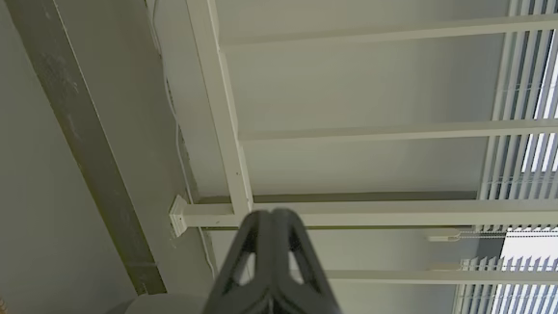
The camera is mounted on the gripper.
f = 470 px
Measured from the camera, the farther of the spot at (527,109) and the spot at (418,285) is the spot at (418,285).
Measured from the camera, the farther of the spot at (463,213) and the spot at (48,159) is the spot at (463,213).
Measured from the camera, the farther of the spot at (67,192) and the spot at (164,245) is the spot at (164,245).
